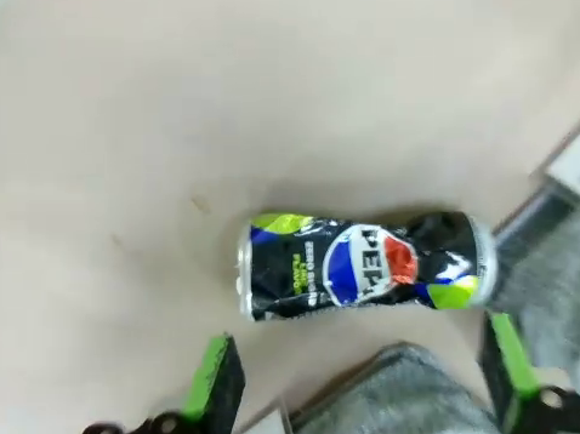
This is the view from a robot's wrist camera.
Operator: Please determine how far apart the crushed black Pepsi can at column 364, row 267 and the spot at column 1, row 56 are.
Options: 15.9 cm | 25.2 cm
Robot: 25.2 cm
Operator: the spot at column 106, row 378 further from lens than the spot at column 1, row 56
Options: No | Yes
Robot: Yes
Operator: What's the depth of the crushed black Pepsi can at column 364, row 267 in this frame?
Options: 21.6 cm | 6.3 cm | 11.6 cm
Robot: 21.6 cm
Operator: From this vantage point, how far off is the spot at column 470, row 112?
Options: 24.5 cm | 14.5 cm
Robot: 24.5 cm
